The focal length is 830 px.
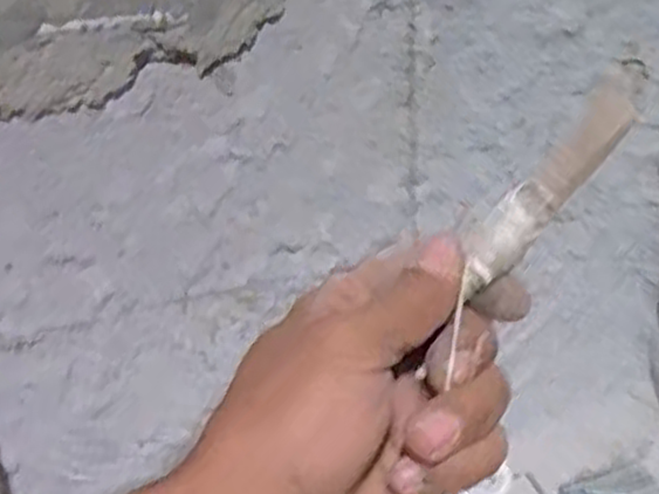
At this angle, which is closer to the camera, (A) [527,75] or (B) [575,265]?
(A) [527,75]

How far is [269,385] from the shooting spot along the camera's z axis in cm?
26.0

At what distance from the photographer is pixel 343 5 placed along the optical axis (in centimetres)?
51.6

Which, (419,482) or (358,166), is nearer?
(419,482)

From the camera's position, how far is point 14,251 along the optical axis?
50.3cm

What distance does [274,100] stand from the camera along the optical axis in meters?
0.526

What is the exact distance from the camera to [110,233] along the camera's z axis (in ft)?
1.709

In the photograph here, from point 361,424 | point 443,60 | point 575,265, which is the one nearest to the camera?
point 361,424

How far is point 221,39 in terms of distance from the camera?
1.631 feet

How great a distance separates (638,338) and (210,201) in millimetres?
384

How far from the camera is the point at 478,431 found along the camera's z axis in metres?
0.265

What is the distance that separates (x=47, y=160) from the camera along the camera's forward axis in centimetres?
49.2

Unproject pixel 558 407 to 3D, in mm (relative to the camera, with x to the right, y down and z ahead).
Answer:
(188, 132, 686)

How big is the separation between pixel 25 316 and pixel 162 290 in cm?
8.7

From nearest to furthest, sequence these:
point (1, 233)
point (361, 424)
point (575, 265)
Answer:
point (361, 424) → point (1, 233) → point (575, 265)

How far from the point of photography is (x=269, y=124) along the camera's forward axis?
53.0cm

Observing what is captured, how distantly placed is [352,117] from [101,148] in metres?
0.161

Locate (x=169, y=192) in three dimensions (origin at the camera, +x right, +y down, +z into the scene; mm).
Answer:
(-101, -34, 522)

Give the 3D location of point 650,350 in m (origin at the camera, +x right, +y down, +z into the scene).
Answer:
(0.263, 0.085, 0.687)

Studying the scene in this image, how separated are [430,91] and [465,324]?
30.3 cm

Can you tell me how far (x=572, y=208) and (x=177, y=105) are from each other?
30.9cm

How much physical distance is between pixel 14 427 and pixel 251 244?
0.654ft

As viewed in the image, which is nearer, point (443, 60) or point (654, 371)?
point (443, 60)
